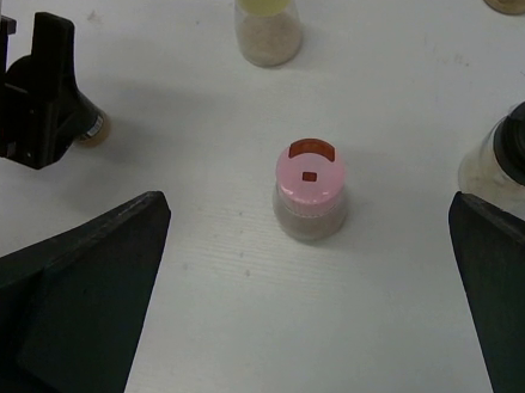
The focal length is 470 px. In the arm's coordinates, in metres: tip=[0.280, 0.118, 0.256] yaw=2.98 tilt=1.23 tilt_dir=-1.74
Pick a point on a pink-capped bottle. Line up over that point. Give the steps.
Pink-capped bottle: pixel (310, 191)
Going straight down, the gripper lands at: (310, 274)
Gap right in the picture ~ 0.001 m
Gap up in the picture ~ 0.043 m
Picture right, in the arm's axes = (cos(yaw), sin(yaw)) = (cos(2.98), sin(2.98)) = (-0.987, 0.161)
Picture up, in the arm's axes = (-sin(yaw), cos(yaw)) = (-0.161, -0.987)
Move = gap right * picture right + gap up * picture up = 0.001 * (-0.987, 0.161) + 0.043 * (-0.161, -0.987) = (-0.008, -0.042) m
Target = tip + move = (0.280, 0.118) + (-0.008, -0.042) = (0.272, 0.076) m
Length of the move = sqrt((-0.008)**2 + (-0.042)**2) = 0.043 m
Lined up before moving (within 0.02 m)? 0.043 >= 0.02, so no
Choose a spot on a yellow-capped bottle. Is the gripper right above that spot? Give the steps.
Yellow-capped bottle: pixel (266, 6)
Going straight down, the gripper lands at: (310, 274)
Gap right in the picture ~ -0.032 m
Gap up in the picture ~ 0.199 m
Picture right, in the arm's axes = (cos(yaw), sin(yaw)) = (cos(2.98), sin(2.98)) = (-0.987, 0.161)
Picture up, in the arm's axes = (-sin(yaw), cos(yaw)) = (-0.161, -0.987)
Move = gap right * picture right + gap up * picture up = -0.032 * (-0.987, 0.161) + 0.199 * (-0.161, -0.987) = (0.000, -0.202) m
Target = tip + move = (0.280, 0.118) + (0.000, -0.202) = (0.280, -0.084) m
Length of the move = sqrt(0.000**2 + (-0.202)**2) = 0.202 m
Lined up (within 0.02 m)? 0.202 >= 0.02, so no
